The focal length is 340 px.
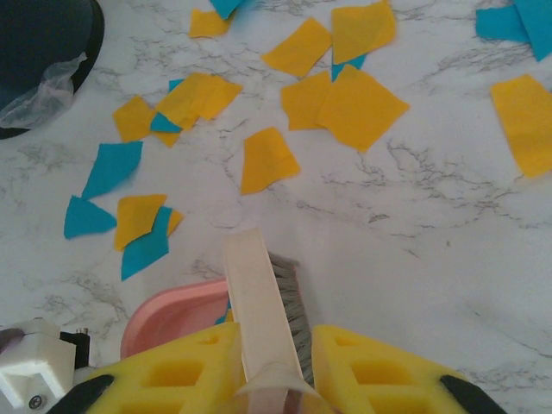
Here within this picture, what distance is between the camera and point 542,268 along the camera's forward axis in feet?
0.68

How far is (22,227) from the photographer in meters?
0.35

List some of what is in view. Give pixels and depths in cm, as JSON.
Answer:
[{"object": "small brush", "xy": [258, 285], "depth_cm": 15.7}, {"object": "paper scraps", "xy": [358, 107], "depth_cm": 27.9}]

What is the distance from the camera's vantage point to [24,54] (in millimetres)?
344

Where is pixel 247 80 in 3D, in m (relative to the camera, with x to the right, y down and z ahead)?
(-0.026, -0.123, 0.323)

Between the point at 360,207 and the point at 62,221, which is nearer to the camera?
the point at 360,207

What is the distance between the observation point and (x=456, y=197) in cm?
23.4

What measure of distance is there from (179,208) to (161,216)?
0.02 meters

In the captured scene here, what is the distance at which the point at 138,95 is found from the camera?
361 mm

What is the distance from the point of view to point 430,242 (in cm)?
23.0

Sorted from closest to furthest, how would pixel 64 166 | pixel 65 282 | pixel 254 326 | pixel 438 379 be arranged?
pixel 438 379, pixel 254 326, pixel 65 282, pixel 64 166

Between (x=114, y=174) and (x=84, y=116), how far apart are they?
0.316 feet

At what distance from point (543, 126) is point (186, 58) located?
1.060ft

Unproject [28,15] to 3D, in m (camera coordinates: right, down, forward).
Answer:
(-0.247, -0.193, 0.336)

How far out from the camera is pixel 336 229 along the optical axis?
0.825ft

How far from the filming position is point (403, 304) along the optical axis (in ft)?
0.73

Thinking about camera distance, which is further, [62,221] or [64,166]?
[64,166]

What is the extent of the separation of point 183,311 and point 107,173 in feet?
0.55
